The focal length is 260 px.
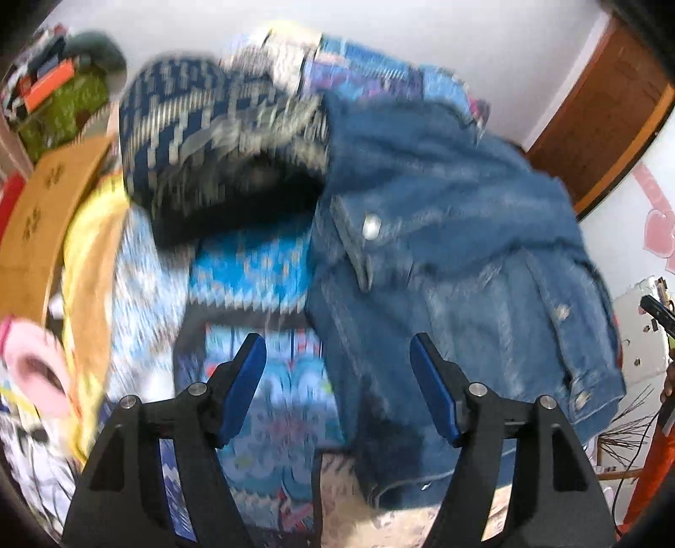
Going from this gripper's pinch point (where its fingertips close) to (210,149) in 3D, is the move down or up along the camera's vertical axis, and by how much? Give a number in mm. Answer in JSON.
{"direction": "up", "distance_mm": 123}

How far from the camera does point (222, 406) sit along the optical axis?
0.064 meters

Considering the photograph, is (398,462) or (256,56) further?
(256,56)

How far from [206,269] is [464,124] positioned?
0.406 metres

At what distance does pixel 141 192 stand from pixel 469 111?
0.848 metres

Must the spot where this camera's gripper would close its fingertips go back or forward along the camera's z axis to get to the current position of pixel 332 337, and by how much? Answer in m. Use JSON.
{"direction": "forward", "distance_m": 0.087}

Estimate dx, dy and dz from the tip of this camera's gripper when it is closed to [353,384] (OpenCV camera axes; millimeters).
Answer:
(11, 52, 57)

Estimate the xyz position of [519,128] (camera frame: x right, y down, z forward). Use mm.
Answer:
(1546, -1227, 1552)

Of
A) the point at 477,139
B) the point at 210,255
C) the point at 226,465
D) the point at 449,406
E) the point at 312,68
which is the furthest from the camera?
the point at 312,68

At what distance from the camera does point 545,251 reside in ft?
0.789

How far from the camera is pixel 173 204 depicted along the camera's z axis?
0.188 m

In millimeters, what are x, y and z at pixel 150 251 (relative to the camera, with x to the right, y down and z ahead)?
(-222, -24, 246)

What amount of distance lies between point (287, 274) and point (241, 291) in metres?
0.055

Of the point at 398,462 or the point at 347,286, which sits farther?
the point at 347,286

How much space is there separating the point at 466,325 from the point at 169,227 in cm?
31.2

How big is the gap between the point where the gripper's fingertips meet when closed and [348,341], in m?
0.082

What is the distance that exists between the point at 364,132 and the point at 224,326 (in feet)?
0.856

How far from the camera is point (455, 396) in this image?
0.219ft

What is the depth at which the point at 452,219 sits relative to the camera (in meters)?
0.276

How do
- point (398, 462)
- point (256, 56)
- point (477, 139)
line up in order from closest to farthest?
point (398, 462) < point (477, 139) < point (256, 56)

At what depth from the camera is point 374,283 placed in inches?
9.32

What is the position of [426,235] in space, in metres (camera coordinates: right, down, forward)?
(0.092, -0.038, 0.259)

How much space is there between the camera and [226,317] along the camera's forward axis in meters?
0.247

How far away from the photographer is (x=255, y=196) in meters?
0.243

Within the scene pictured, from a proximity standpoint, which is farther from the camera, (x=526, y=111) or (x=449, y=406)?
(x=526, y=111)

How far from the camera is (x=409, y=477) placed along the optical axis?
131mm

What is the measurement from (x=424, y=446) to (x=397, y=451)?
0.020m
